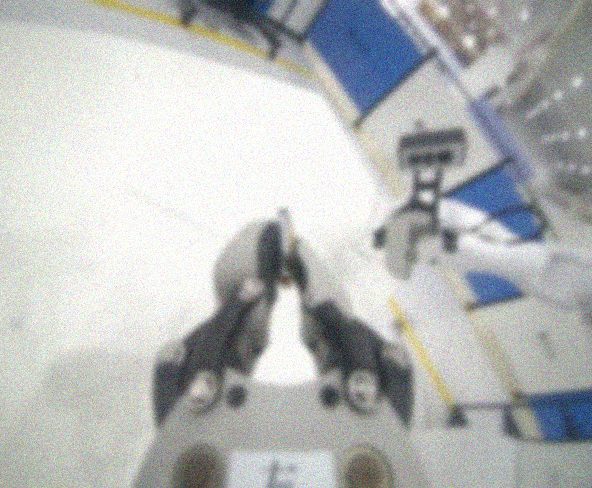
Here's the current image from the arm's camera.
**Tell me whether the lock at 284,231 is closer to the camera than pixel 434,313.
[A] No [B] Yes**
[B] Yes

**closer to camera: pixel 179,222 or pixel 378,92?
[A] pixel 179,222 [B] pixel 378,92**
[A] pixel 179,222

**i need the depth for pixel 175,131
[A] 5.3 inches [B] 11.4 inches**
[B] 11.4 inches

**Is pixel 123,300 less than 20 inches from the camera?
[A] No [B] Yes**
[B] Yes

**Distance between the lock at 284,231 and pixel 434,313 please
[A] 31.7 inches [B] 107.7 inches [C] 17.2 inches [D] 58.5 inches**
[B] 107.7 inches

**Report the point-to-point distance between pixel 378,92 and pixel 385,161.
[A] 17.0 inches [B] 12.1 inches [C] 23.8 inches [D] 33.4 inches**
[D] 33.4 inches

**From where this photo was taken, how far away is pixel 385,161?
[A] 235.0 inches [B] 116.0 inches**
[B] 116.0 inches

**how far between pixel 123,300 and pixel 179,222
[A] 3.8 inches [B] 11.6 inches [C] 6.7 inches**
[A] 3.8 inches

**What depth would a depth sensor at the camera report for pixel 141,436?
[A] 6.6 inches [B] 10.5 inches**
[A] 6.6 inches

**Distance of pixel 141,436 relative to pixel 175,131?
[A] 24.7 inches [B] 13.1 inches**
[B] 13.1 inches

